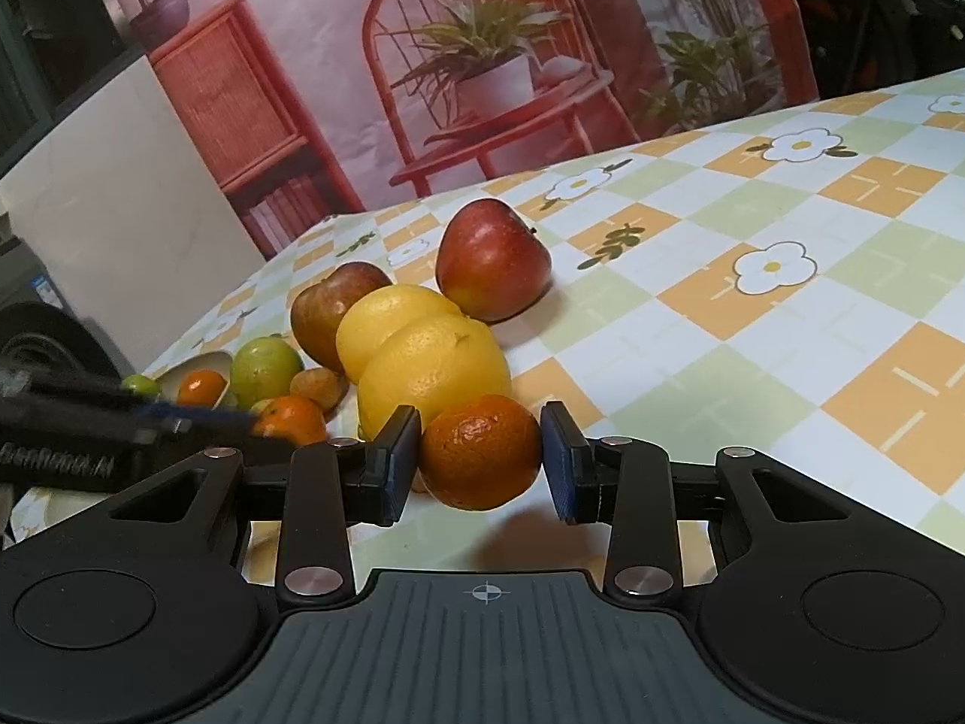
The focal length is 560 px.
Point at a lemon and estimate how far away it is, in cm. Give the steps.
Position in the image: (391, 307)
Endpoints: (338, 355), (431, 290)
Size in the image = sqrt((431 - 338)^2 + (355 - 290)^2) = 113 px
True size: about 5.6 cm
Depth = focal length * true size / size in the image = 560 * 5.6 / 113 = 27.8 cm
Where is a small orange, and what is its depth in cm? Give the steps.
Position in the image: (478, 456)
Endpoints: (461, 405), (502, 504)
Size in the image = sqrt((502 - 461)^2 + (504 - 405)^2) = 107 px
True size: about 2.7 cm
Depth = focal length * true size / size in the image = 560 * 2.7 / 107 = 14.1 cm
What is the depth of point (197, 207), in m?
1.205
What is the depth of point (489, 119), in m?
0.987
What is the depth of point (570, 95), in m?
0.999
